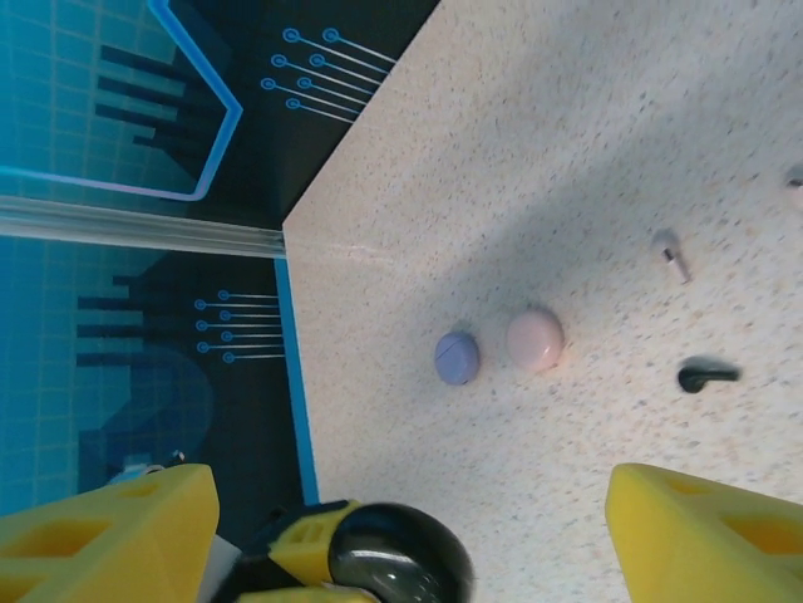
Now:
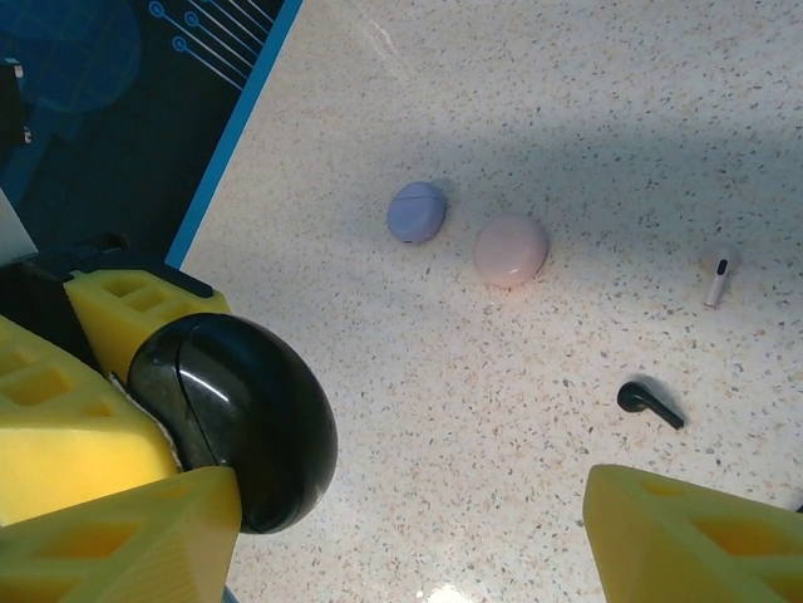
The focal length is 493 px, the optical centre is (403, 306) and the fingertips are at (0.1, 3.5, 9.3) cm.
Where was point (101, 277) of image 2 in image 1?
[284, 537]
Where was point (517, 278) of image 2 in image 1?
[553, 353]
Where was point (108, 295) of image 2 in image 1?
[294, 545]
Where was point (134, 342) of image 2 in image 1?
[323, 559]
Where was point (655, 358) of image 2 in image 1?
[683, 342]
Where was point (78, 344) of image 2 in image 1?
[294, 583]
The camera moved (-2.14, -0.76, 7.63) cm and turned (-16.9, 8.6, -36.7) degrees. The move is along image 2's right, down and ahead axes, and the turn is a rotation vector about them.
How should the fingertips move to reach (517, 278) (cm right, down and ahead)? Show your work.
In image 1: (553, 353)
Lens distortion: small
Corrected for the turn = (553, 353) rotated by (16.9, -8.6, 36.7) degrees = (468, 272)
Disparity in x = 468 - 517 = -49 px
Pixels from centre = 468 - 403 = 65 px
Depth = (focal length * move right - pixels from centre * move ahead) / disparity = (493 * (-2.14) - 65 * 7.63) / (-49) = (-1055.02 - 495.95) / (-49) = -1550.97 / (-49) = 31.7 cm
Right of the camera = (x - centre x) * depth / focal length = (517 - 403) * 31.7 / 493 = 7.3 cm
Down from the camera = (y - centre y) * depth / focal length = (278 - 306) * 31.7 / 493 = -1.8 cm
Offset = (right, down, depth) - fingertips = (7.3, -1.8, 31.7) - (0.1, 3.5, 9.3) = (7.2, -5.3, 22.4) cm
Between the fingers? no
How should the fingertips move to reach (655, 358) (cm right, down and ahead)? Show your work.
In image 1: (683, 342)
Lens distortion: small
Corrected for the turn = (683, 342) rotated by (16.9, -8.6, 36.7) degrees = (565, 333)
Disparity in x = 565 - 655 = -90 px
Pixels from centre = 565 - 403 = 162 px
Depth = (focal length * move right - pixels from centre * move ahead) / disparity = (493 * (-2.14) - 162 * 7.63) / (-90) = (-1055.02 - 1236.06) / (-90) = -2291.08 / (-90) = 25.5 cm
Right of the camera = (x - centre x) * depth / focal length = (655 - 403) * 25.5 / 493 = 13.0 cm
Down from the camera = (y - centre y) * depth / focal length = (358 - 306) * 25.5 / 493 = 2.7 cm
Offset = (right, down, depth) - fingertips = (13.0, 2.7, 25.5) - (0.1, 3.5, 9.3) = (12.9, -0.8, 16.2) cm
Between the fingers? no
